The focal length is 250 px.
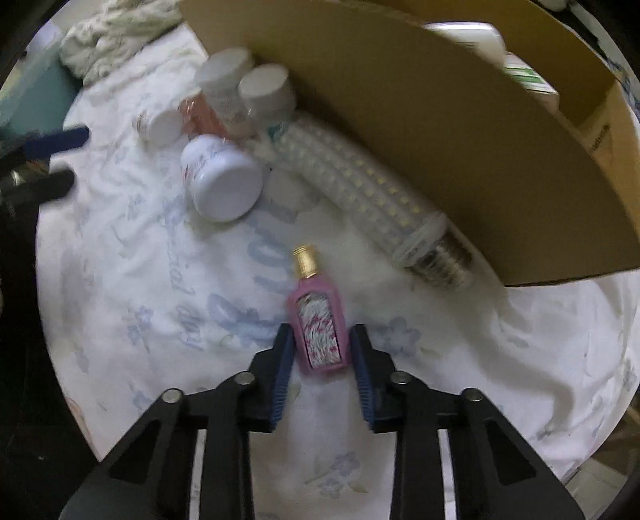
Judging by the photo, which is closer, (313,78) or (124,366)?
(313,78)

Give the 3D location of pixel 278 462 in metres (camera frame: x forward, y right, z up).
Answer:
(0.102, -0.024, -0.107)

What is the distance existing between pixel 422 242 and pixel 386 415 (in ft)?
0.225

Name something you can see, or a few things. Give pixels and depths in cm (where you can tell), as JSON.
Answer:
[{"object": "crumpled blanket", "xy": [119, 28]}, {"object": "open cardboard box", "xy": [440, 119], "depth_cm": 6.2}, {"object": "long LED corn bulb", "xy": [360, 184], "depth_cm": 10.5}, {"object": "small pink perfume bottle", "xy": [320, 332], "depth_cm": 10.7}]

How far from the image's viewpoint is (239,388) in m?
0.070

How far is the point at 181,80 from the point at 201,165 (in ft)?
0.576

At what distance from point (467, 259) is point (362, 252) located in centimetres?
5.2

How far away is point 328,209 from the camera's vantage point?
0.422 feet

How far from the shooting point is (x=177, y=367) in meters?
0.118

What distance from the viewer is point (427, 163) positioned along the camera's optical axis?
8.8 centimetres

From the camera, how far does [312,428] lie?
0.350 feet

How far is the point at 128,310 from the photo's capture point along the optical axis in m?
0.127

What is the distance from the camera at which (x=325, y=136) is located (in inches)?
4.27

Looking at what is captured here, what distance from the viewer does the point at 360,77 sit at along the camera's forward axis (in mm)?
70

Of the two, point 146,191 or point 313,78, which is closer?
point 313,78

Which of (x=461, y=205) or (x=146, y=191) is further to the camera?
(x=146, y=191)

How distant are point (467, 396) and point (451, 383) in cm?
5.0

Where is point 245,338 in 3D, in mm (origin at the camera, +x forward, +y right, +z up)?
(120, -40, -37)
